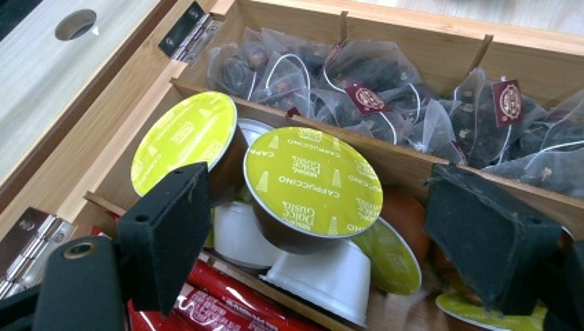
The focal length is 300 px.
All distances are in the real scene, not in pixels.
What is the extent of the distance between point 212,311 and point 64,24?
390 mm

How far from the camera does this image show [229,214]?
5.26 inches

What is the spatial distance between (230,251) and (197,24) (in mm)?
132

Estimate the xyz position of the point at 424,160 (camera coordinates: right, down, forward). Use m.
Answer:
(0.052, -0.002, 0.118)

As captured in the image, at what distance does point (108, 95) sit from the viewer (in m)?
0.147

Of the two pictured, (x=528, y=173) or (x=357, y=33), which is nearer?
(x=528, y=173)

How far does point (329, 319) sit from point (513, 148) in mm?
126

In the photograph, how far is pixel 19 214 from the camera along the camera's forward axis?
0.417ft

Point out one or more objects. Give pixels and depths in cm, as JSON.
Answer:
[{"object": "yellow-green cappuccino capsule", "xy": [313, 182], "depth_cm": 10.6}]

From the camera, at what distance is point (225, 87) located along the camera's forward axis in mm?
161

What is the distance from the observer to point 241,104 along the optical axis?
144mm

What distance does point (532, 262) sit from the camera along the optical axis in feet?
0.205

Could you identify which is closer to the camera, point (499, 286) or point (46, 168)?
point (499, 286)

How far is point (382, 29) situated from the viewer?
6.13 inches

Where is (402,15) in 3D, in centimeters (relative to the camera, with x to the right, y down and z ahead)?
(5.7, -7.7, 15.2)

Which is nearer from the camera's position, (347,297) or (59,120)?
(347,297)

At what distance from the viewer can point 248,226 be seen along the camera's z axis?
0.131 m

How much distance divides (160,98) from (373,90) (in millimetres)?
112
